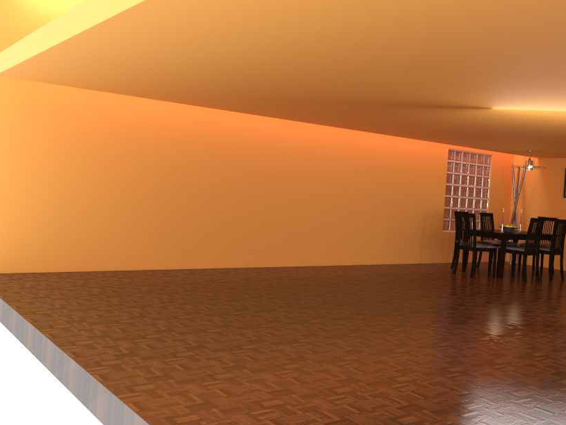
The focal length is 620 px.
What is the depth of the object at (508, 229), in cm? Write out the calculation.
Endpoints: (500, 228), (517, 229)
Real size ≈ 23.4 cm
Apparent size = sqrt((517 - 500)^2 + (229 - 228)^2) = 17 px
Distance = focal length * real size / apparent size = 620 * 23.4 / 17 = 853.4 cm
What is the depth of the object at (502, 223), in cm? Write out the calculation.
Endpoints: (503, 208), (502, 232)
Real size ≈ 30.9 cm
Apparent size = sqrt((503 - 502)^2 + (232 - 208)^2) = 24 px
Distance = focal length * real size / apparent size = 620 * 30.9 / 24 = 798.2 cm
